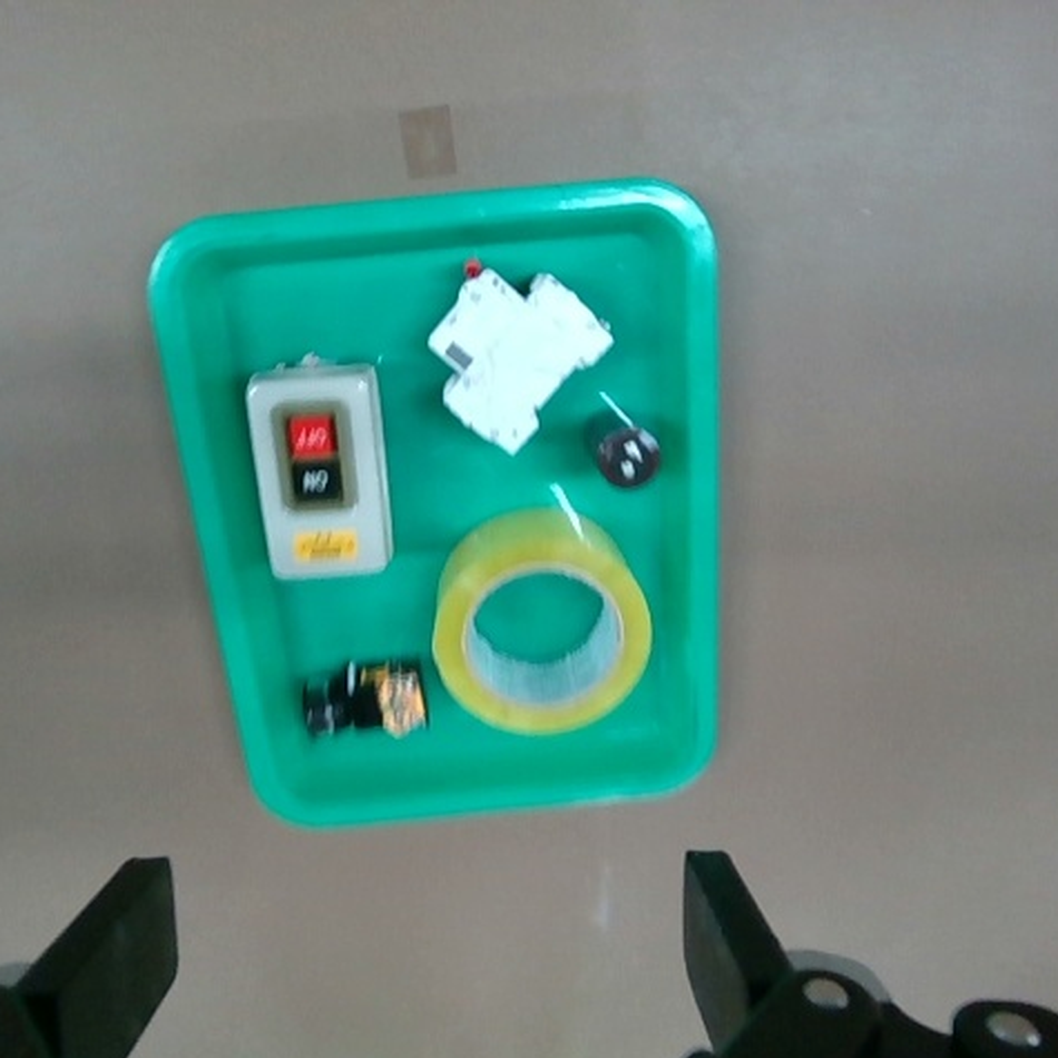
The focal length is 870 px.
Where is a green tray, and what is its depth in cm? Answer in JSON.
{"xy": [344, 283], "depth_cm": 42.4}
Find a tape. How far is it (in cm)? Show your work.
Pixel: (566, 691)
Endpoints: (542, 511), (542, 733)
Size in pixels = 733 - 511 = 222 px
True size ≈ 11.9 cm
Distance = focal length * true size / size in pixels = 870 * 11.9 / 222 = 46.6 cm
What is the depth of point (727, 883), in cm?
13.3
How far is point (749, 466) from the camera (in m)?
0.463
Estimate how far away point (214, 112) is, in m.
0.397
